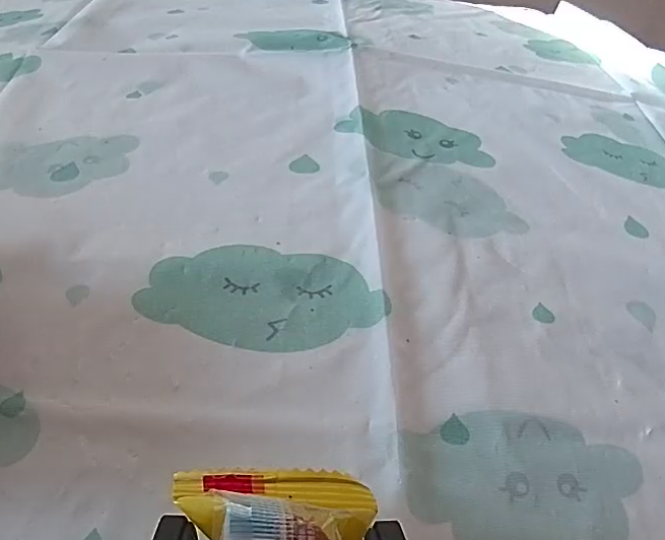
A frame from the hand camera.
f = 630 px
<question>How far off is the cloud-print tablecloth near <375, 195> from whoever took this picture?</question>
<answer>8.8 inches.</answer>
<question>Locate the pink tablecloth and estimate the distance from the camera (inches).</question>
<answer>I can't find the pink tablecloth in this picture.</answer>
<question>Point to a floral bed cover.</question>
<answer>This photo doesn't show any floral bed cover.</answer>
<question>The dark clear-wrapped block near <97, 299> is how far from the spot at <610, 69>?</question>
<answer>I can't spot any dark clear-wrapped block.</answer>
